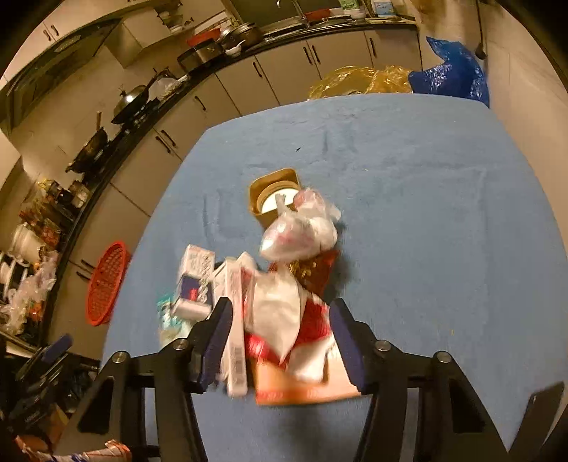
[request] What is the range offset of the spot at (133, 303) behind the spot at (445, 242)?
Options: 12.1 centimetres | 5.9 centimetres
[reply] 12.1 centimetres
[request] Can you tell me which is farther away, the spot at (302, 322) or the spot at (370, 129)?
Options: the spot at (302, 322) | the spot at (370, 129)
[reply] the spot at (370, 129)
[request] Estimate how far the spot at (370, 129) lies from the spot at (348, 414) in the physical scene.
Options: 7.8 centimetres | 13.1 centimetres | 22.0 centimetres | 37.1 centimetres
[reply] 37.1 centimetres
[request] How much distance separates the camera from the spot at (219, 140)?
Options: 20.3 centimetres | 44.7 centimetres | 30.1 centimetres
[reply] 44.7 centimetres
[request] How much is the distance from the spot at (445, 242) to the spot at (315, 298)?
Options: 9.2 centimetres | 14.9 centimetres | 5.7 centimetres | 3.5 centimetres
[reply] 14.9 centimetres
